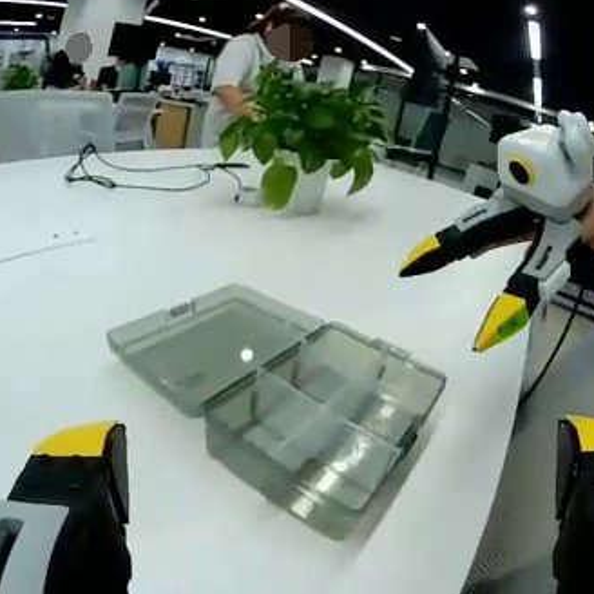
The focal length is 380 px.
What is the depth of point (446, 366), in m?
0.391
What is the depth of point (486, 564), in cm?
18.4
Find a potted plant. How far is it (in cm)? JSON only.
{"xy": [316, 133], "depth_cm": 69.7}
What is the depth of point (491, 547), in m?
0.197
